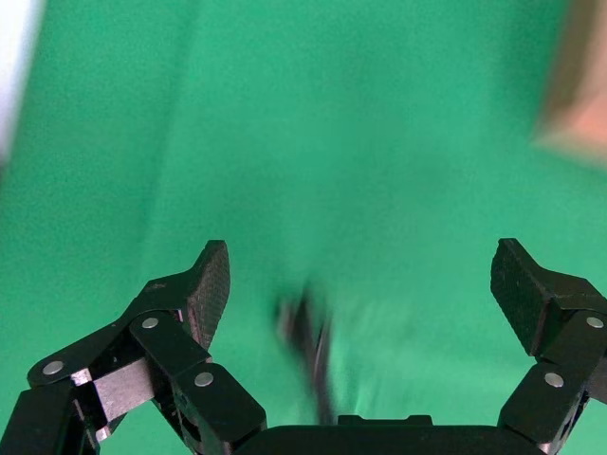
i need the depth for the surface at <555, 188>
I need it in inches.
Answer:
12.1
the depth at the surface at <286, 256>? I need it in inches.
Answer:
11.3
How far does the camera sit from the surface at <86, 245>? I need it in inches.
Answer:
10.8
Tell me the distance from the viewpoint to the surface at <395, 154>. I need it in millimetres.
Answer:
294
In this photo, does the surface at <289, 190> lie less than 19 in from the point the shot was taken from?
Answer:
Yes
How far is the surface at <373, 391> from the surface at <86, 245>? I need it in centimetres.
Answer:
21.7
